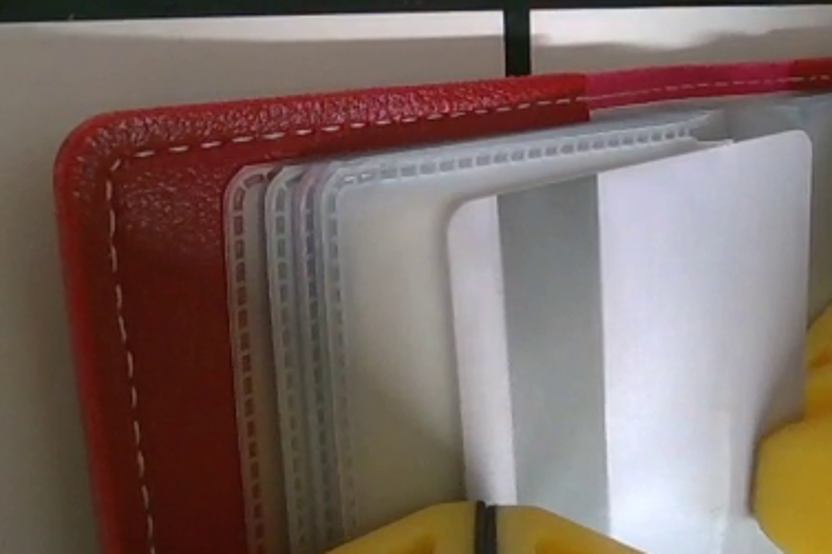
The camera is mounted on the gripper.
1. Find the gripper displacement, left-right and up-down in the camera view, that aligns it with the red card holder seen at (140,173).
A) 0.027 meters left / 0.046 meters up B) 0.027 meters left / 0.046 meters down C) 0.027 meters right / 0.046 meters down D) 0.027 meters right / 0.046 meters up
A)
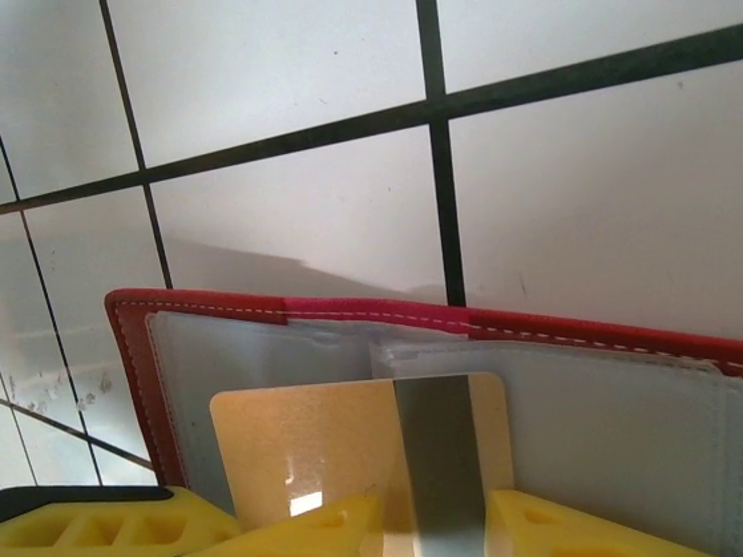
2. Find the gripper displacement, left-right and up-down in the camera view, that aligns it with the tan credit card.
0.002 meters left / 0.013 meters up.
